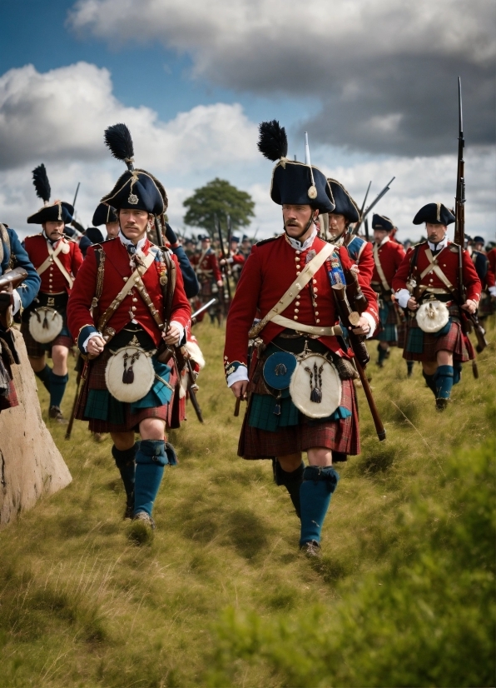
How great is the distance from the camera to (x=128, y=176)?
6.06 metres

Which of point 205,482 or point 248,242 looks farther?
point 248,242

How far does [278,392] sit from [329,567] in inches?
43.7

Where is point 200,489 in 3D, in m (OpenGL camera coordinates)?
(-0.40, -1.21, -6.92)

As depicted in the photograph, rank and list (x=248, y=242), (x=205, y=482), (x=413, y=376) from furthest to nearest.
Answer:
1. (x=248, y=242)
2. (x=413, y=376)
3. (x=205, y=482)

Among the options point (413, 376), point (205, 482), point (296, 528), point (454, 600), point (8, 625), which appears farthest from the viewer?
point (413, 376)

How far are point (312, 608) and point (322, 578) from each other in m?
2.57

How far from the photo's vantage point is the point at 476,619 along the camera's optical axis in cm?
230

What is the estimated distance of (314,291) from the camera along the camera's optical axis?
5336 millimetres

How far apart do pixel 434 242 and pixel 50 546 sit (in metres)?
5.82

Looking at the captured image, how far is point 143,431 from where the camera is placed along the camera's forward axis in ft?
19.0

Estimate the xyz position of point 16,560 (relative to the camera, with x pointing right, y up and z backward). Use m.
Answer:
(-1.38, -1.29, -4.92)

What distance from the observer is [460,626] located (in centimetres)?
229

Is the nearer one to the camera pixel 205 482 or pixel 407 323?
pixel 205 482

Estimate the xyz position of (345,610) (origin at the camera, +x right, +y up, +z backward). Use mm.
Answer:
(282, -766, -2387)

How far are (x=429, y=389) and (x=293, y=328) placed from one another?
18.1 feet

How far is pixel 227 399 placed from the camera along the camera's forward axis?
35.8 ft

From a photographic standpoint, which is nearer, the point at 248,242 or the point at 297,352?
the point at 297,352

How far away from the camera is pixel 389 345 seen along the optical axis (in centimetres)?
1427

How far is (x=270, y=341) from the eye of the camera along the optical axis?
5375mm

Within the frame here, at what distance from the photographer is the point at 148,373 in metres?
5.76

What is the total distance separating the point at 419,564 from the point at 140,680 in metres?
1.80

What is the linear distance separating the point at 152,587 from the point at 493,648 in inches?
112
